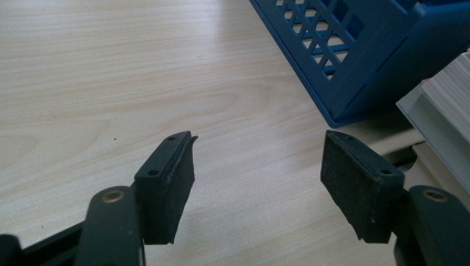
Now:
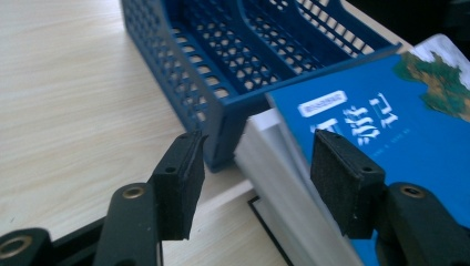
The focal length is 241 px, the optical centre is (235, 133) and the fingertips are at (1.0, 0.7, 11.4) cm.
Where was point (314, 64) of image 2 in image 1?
out of view
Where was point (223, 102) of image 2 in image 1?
[417, 11]
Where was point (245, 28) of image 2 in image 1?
out of view
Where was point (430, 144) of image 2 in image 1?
out of view
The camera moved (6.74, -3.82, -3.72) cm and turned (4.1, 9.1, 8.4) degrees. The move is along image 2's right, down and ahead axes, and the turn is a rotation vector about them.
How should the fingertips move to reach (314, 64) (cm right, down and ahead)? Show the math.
Match in image 1: out of view, so can't triangulate
Depth by eye ~ 29.7 cm
Right of the camera = (x - centre x) * depth / focal length = (314 - 235) * 29.7 / 241 = 9.7 cm
Down from the camera = (y - centre y) * depth / focal length = (64 - 133) * 29.7 / 241 = -8.5 cm
Offset = (right, down, depth) - fingertips = (9.7, -8.5, 29.7) - (1.0, 0.7, 11.4) = (8.7, -9.2, 18.3) cm
Would closing now pinch that exact spot? no
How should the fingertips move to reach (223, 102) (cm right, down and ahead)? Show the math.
Match in image 1: (417, 11)
Lens distortion: small
Corrected for the turn = (417, 11) rotated by (-4.1, -9.1, -8.4) degrees = (343, 22)
Disparity in x = 343 - 223 = 120 px
Pixels from centre = 343 - 235 = 108 px
Depth = (focal length * move right - pixels from centre * move ahead) / disparity = (241 * 6.74 - 108 * (-3.72)) / 120 = (1624.34 - (-401.76)) / 120 = 2026.1 / 120 = 16.9 cm
Right of the camera = (x - centre x) * depth / focal length = (223 - 235) * 16.9 / 241 = -0.8 cm
Down from the camera = (y - centre y) * depth / focal length = (102 - 133) * 16.9 / 241 = -2.2 cm
Offset = (right, down, depth) - fingertips = (-0.8, -2.2, 16.9) - (1.0, 0.7, 11.4) = (-1.8, -2.9, 5.5) cm
Would closing now pinch that exact spot? no
